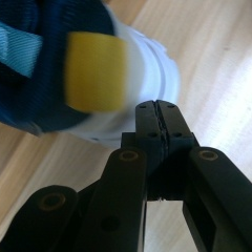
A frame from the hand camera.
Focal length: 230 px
**Question:** How far back from the lens is the spot at pixel column 236, row 164? Report lengths in mm. Digits only.
**Answer:** 176

**Question:** Checking: how far is the spot at pixel column 249, row 28 from the spot at pixel column 239, row 143? Report lengths in mm. Digits only.
**Answer:** 89

**Question:** What is the true 3D distance from the spot at pixel column 223, row 116 to the spot at pixel column 201, row 166? Report lengths in mm. Digits only.
**Answer:** 117

